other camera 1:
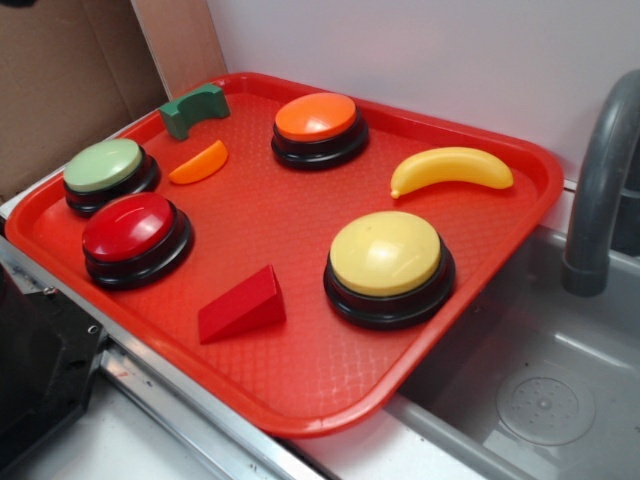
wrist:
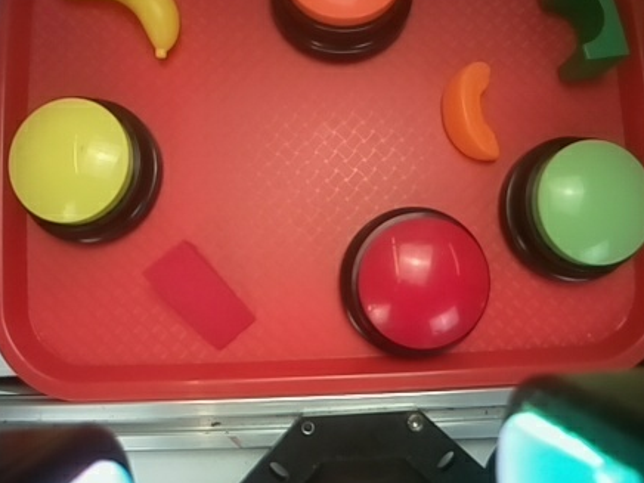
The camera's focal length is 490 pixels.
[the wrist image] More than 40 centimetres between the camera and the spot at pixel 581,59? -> no
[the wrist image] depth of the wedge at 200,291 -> approximately 27.7 centimetres
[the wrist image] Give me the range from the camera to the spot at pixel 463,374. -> approximately 27.3 centimetres
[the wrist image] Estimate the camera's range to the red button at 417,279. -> approximately 26.2 centimetres
